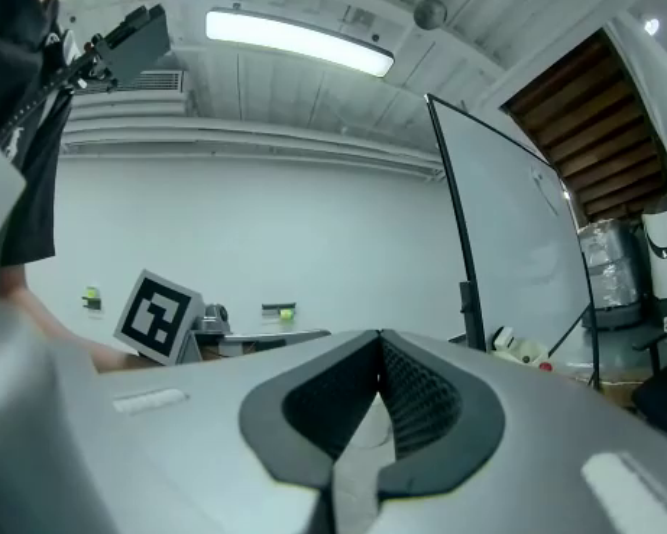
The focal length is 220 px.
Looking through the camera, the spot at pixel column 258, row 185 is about 2.1 m away.
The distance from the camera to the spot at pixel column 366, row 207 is 2.3 m.
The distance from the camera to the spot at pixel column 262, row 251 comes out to 2.0 m.
